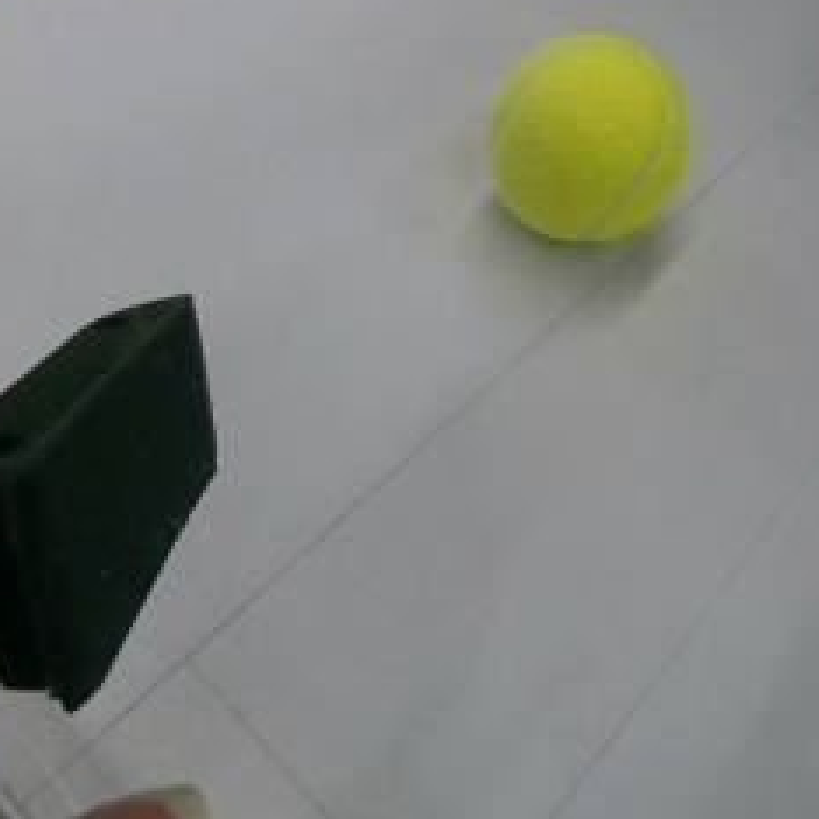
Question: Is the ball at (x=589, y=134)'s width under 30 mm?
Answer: No

